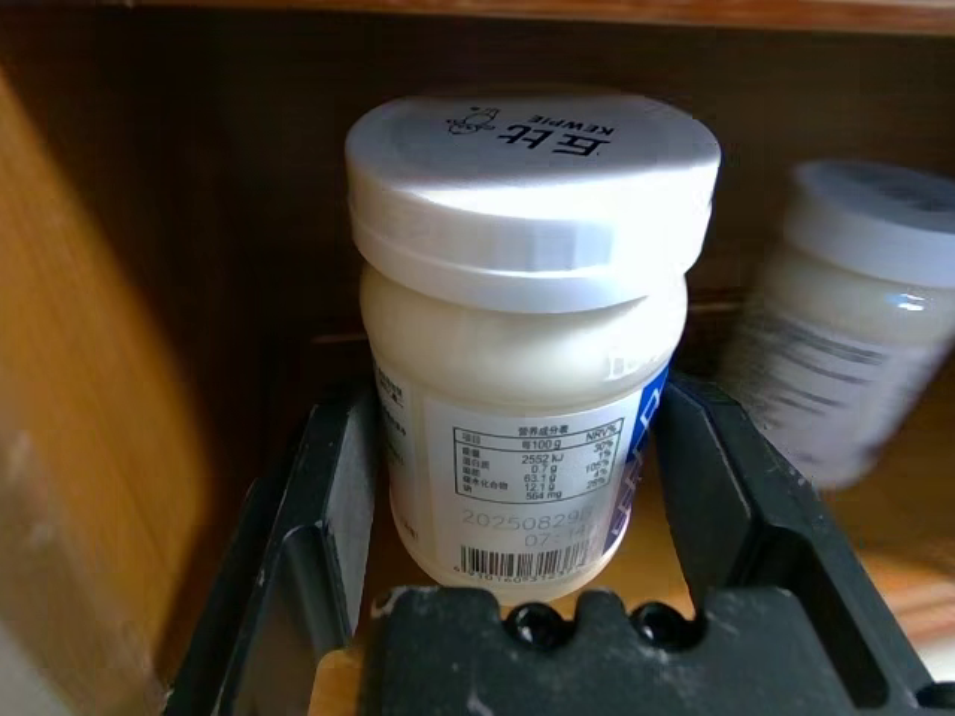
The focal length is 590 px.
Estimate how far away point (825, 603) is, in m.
0.06
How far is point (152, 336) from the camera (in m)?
0.10
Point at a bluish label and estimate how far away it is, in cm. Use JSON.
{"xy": [651, 394], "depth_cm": 8.5}
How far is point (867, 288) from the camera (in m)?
0.13
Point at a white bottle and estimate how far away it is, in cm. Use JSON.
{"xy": [528, 227], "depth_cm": 6.3}
